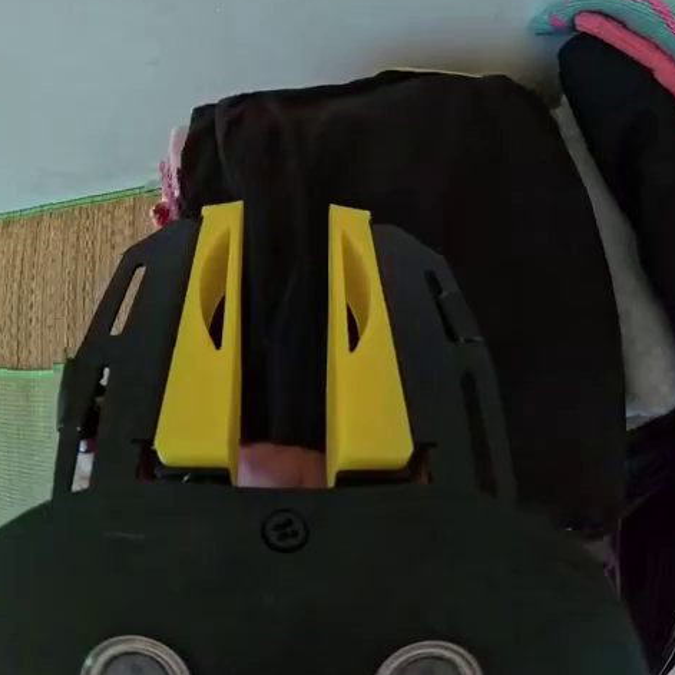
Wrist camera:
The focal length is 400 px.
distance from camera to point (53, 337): 47.6 centimetres.
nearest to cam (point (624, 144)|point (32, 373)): Point (624, 144).
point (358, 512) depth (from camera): 5.6 centimetres.
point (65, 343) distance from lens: 47.5 centimetres.
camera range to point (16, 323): 47.6 centimetres.
